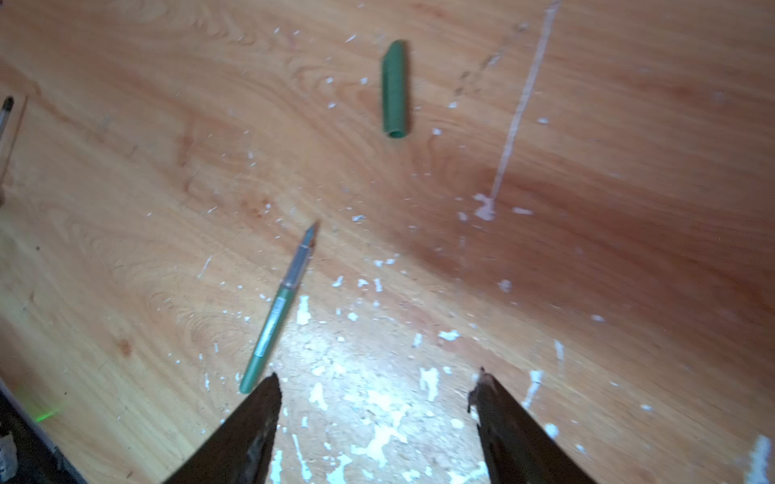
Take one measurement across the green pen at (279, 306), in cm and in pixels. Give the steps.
Physical size ≈ 12.7 cm
Opposite edges: (242, 392), (317, 222)
Apparent size = √((317 − 242)² + (392 − 222)²) = 186 px
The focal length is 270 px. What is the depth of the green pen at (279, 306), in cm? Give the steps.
Distance from the camera = focal length × physical size ÷ apparent size = 270 × 12.7 ÷ 186 = 18.4 cm
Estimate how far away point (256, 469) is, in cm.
8.1
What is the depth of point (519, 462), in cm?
7.1
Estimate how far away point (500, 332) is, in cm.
16.5
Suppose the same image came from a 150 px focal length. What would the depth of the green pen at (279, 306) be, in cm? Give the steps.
Distance from the camera = focal length × physical size ÷ apparent size = 150 × 12.7 ÷ 186 = 10.2 cm
